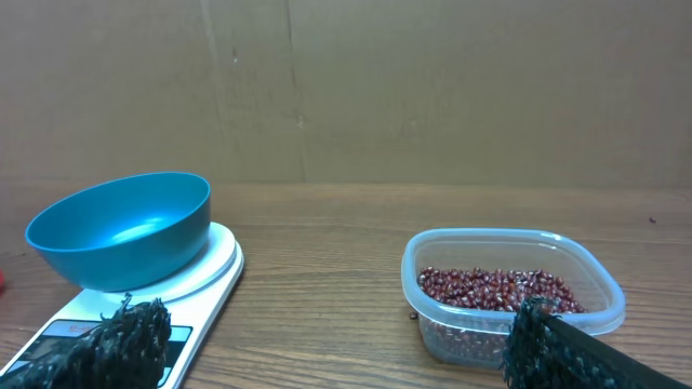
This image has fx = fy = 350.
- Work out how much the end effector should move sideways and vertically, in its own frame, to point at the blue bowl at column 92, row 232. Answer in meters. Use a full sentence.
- It's 0.287 metres left and 0.135 metres down in the gripper's frame.
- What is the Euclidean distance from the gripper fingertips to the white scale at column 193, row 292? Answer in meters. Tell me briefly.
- About 0.300 metres from the white scale.
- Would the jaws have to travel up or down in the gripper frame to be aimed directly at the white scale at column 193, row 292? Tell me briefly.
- You'd move down.
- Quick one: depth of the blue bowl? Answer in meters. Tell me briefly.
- About 0.396 metres from the camera.
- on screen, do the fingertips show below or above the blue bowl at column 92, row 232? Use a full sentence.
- In the image, the fingertips are below the blue bowl at column 92, row 232.
